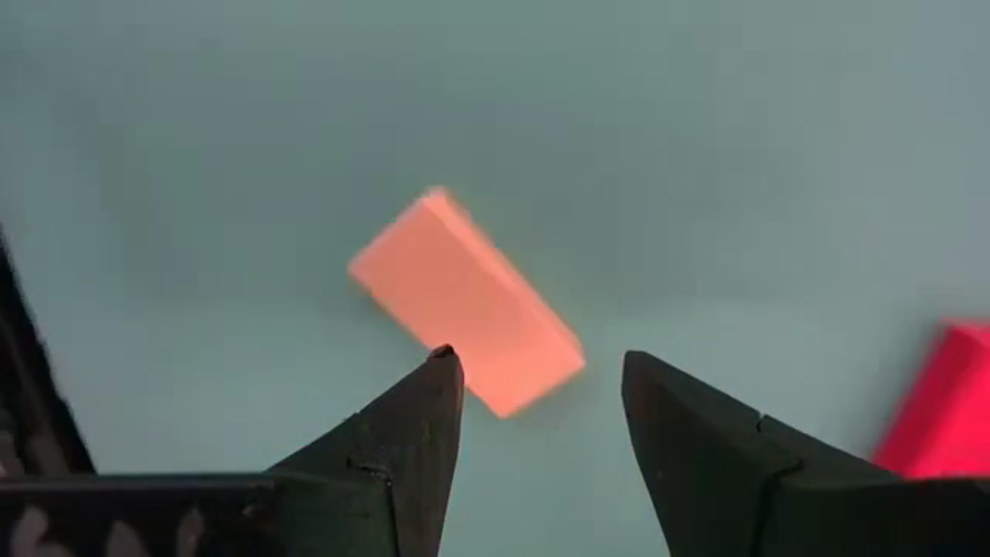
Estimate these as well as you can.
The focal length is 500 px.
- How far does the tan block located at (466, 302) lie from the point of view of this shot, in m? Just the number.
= 0.138
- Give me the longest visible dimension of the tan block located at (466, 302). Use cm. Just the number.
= 6.4
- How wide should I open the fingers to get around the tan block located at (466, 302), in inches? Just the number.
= 1.3
